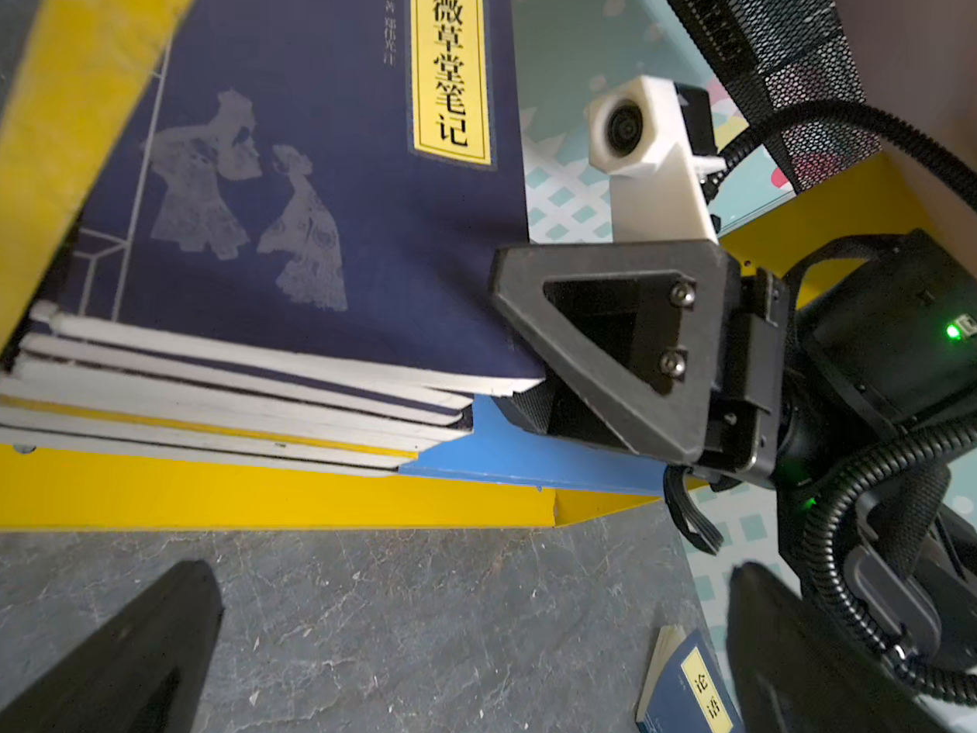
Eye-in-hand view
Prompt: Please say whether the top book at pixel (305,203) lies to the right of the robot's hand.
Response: Nope.

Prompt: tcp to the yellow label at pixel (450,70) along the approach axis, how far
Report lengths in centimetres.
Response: Roughly 15.7 cm.

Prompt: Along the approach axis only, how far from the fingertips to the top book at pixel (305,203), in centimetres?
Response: Roughly 8.7 cm.

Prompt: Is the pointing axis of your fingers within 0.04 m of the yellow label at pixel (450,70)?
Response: Nope.

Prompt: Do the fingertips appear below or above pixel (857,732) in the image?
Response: Above.

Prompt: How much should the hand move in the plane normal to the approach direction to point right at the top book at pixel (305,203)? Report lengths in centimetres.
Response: 4.6 cm to the left, 4.2 cm up.

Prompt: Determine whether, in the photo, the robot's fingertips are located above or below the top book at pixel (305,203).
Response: Below.

